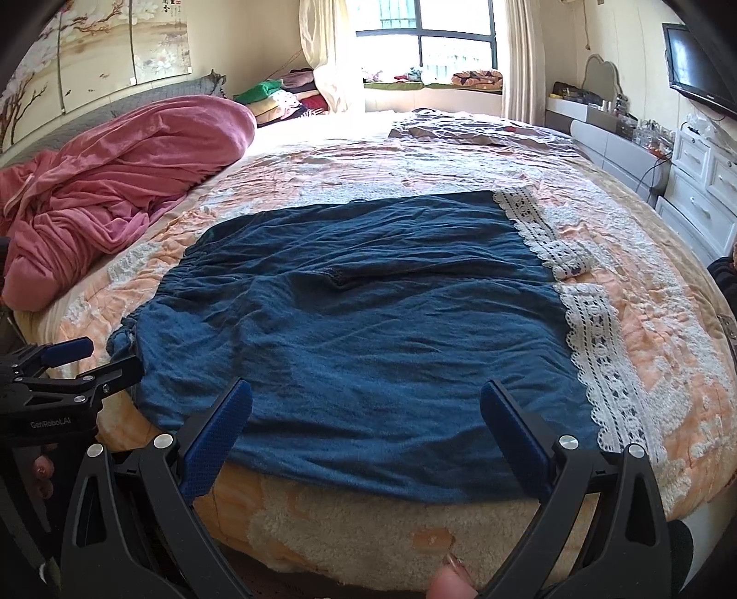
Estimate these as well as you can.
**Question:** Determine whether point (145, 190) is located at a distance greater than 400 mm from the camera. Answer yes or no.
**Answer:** yes

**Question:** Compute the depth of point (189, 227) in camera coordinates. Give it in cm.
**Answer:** 47.7 cm, roughly.

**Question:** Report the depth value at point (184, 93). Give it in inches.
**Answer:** 50.9 in or so.

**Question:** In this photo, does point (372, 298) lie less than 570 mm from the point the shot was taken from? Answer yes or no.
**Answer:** yes

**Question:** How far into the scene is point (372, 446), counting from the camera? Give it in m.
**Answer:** Looks like 0.142 m.

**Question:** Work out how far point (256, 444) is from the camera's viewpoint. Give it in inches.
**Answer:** Its depth is about 5.8 in.

